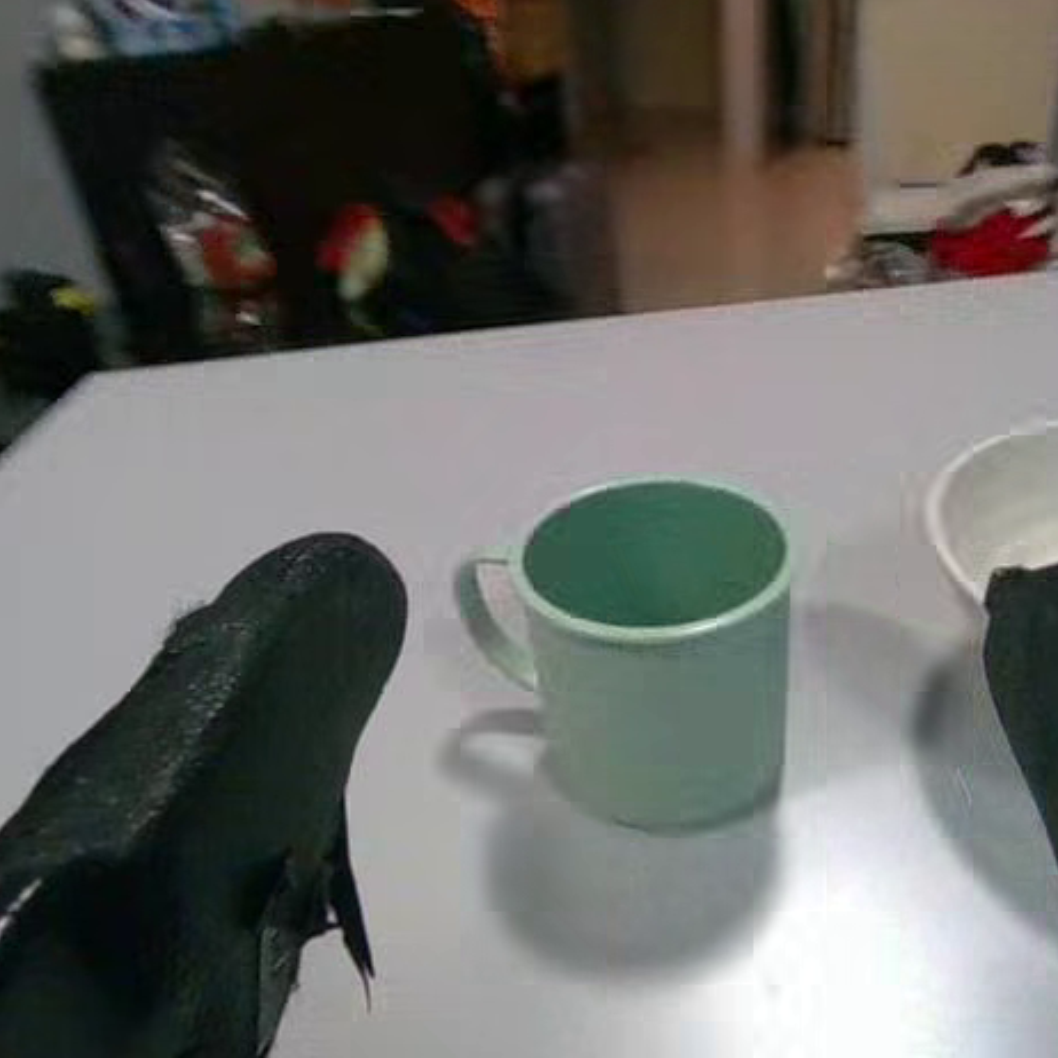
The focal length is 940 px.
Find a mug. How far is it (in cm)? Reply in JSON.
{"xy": [653, 644], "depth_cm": 24.2}
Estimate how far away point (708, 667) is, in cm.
25.0
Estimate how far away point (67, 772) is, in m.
0.06
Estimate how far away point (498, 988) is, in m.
0.25
